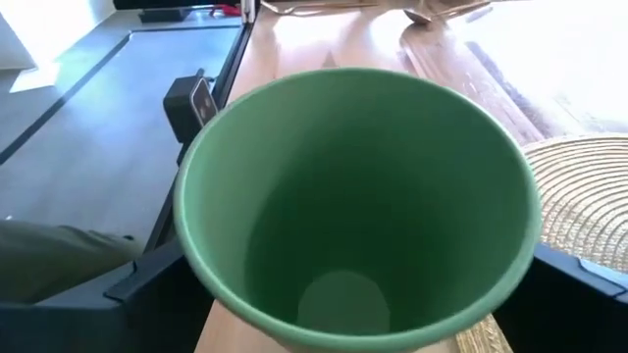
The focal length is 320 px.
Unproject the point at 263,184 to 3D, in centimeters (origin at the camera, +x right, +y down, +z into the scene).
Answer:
(-2.1, 0.3, 11.7)

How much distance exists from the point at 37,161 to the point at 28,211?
15.25 inches

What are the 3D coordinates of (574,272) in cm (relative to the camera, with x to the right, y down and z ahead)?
(5.5, 2.0, 6.7)

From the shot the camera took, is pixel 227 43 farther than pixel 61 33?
No

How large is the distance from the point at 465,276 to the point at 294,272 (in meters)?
0.080

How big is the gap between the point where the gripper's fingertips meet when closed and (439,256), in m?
0.033

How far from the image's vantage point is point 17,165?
5.440 feet

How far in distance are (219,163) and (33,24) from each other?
127.99 inches

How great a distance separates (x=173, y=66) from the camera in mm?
2377

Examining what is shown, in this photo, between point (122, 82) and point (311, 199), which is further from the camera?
point (122, 82)

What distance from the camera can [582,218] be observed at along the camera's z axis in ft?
0.763

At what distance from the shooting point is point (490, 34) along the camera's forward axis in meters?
0.480

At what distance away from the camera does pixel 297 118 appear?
0.369ft

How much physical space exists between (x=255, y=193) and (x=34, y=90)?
2.940 meters

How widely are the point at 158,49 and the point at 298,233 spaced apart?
9.772 ft

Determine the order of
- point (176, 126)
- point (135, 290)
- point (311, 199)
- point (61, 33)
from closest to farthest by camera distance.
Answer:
point (135, 290) < point (311, 199) < point (176, 126) < point (61, 33)

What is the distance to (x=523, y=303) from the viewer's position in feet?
0.261

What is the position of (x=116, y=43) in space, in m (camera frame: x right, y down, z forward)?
(-1.744, -1.143, 2.686)

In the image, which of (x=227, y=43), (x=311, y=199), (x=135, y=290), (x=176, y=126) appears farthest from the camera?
(x=227, y=43)

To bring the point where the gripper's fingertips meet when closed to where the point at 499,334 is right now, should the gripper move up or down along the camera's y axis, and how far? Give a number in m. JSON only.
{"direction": "down", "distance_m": 0.071}

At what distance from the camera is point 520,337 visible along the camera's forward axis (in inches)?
3.18

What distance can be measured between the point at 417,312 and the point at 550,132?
28.2 cm

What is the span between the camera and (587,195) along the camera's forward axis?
24.7 centimetres

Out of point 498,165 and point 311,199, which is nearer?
point 498,165

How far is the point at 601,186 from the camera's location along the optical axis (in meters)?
0.254

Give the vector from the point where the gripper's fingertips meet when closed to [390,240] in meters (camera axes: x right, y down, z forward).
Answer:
(0.020, 0.009, 0.029)

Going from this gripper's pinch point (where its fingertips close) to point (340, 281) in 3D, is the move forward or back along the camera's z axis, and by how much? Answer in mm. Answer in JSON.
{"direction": "forward", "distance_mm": 51}
